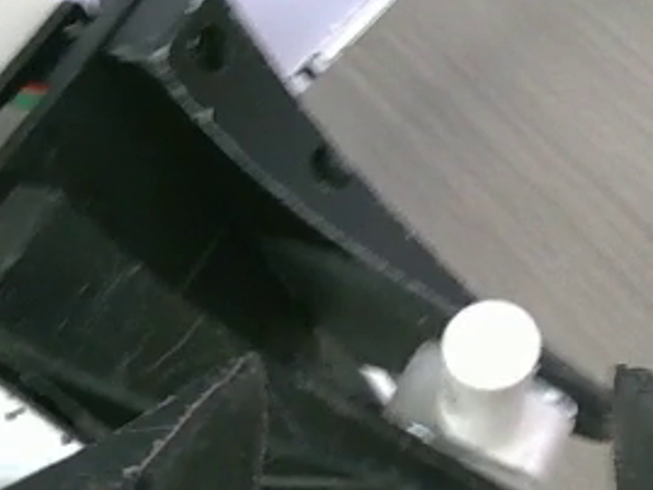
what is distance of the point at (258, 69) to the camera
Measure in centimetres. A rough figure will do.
~18 cm
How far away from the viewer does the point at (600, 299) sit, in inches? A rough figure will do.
~19 in
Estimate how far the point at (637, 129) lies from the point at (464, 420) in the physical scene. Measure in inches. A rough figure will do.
~15 in
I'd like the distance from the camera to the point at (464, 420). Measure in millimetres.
~167 mm
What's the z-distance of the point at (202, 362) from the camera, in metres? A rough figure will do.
~0.17 m
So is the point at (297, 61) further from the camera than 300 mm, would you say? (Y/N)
Y
